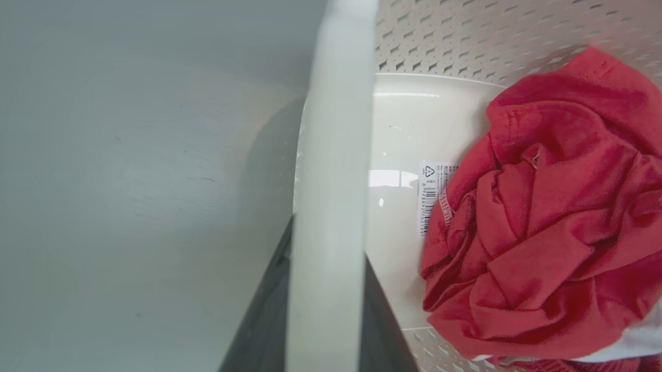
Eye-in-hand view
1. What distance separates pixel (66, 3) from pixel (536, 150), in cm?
31.1
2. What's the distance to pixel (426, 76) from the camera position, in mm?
225
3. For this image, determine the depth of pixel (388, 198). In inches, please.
8.8
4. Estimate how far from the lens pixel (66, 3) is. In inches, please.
7.3
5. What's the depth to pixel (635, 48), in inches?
7.0
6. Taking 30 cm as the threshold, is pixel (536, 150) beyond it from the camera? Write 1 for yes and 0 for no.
0
